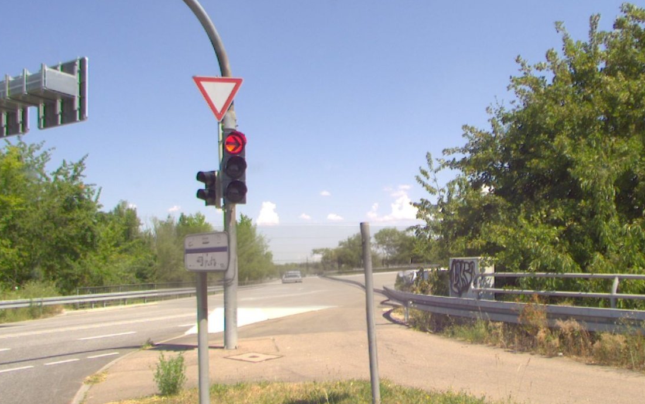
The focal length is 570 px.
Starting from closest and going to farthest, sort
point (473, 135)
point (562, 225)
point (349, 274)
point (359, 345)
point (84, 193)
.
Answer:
point (349, 274) < point (359, 345) < point (562, 225) < point (473, 135) < point (84, 193)

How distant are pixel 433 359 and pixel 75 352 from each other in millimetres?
6573

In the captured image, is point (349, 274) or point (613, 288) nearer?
point (349, 274)

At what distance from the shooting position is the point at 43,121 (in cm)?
2166

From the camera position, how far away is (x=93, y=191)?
118 ft

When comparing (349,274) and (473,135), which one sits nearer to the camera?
(349,274)

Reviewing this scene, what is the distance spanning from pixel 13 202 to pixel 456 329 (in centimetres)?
2902

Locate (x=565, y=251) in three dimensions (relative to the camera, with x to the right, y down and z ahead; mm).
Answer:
(4191, 810, 9476)

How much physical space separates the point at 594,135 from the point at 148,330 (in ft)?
36.5

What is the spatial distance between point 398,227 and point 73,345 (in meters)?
10.5

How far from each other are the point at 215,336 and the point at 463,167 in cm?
604

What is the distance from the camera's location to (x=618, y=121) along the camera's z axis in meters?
9.62

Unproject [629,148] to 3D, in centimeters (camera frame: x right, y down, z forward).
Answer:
(486, -83, 873)

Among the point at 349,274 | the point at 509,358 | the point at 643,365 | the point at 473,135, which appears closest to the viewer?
the point at 349,274

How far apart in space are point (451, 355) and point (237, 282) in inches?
173

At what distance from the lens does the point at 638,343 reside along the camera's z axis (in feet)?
20.7

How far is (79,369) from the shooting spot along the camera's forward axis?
28.5ft

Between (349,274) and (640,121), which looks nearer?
(349,274)

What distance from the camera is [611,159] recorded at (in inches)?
338

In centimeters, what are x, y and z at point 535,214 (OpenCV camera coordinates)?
(388, 20, 1011)

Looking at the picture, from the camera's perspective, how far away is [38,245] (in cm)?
3597

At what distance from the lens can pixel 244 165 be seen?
31.9ft

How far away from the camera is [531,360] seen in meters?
7.09
